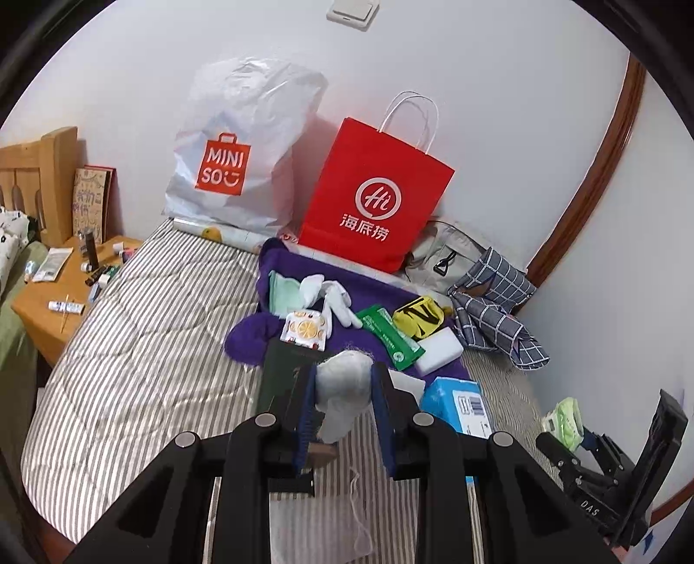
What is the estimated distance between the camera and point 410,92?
0.416m

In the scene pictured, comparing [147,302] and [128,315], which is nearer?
[128,315]

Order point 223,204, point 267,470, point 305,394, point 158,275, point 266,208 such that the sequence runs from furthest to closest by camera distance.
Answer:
point 266,208 → point 223,204 → point 158,275 → point 305,394 → point 267,470

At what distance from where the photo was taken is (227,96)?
29.7 cm

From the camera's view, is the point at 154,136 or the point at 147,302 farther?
the point at 154,136

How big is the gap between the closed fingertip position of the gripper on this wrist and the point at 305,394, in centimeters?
4.0

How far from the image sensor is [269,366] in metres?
0.252

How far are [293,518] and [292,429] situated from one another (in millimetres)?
223

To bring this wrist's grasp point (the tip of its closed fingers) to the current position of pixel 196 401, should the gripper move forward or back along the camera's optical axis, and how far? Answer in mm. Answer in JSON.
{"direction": "forward", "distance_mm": 116}

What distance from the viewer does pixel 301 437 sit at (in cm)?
7.1

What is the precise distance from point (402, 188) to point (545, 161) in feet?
1.566

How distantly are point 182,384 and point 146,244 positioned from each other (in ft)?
0.904

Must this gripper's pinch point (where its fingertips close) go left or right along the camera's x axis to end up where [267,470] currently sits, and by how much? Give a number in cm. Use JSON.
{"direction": "left", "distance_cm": 2.1}

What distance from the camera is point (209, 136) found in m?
0.337

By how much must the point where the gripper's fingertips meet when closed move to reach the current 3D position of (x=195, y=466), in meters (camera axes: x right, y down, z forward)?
(-0.040, 0.011, -0.076)

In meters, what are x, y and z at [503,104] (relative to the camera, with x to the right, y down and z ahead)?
(0.377, -0.461, 0.409)

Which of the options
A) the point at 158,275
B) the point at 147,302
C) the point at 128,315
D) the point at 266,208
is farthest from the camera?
the point at 266,208

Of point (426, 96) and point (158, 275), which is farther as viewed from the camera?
point (426, 96)

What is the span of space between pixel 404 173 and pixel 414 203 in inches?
2.53

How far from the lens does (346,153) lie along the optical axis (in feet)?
1.347

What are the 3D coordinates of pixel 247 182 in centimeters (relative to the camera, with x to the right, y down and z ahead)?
(-15.3, -19.1, 38.0)

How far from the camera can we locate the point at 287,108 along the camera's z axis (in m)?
0.332

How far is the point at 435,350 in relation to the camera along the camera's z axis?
1.298ft

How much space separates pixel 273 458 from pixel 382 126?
584 millimetres

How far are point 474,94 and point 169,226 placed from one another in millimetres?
705

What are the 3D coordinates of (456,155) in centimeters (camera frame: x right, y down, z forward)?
(26.6, -33.8, 51.1)

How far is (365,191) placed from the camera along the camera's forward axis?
0.456 m
